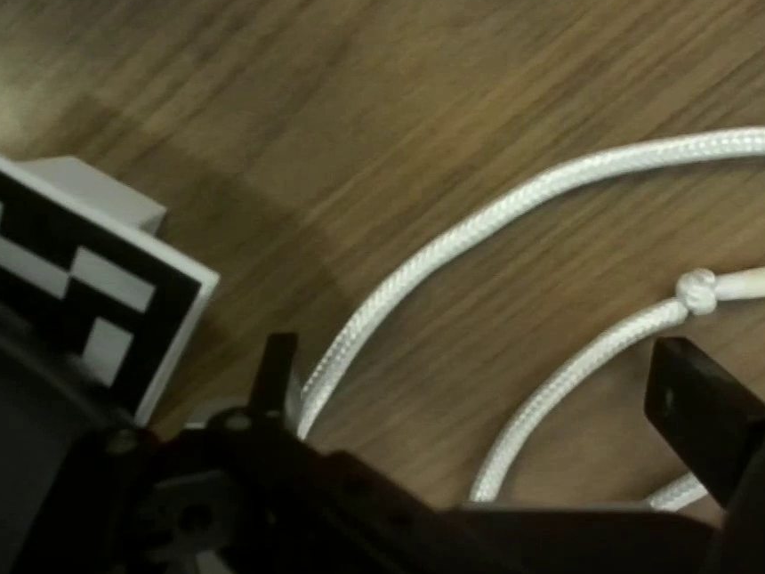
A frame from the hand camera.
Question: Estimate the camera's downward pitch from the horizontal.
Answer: 72 degrees

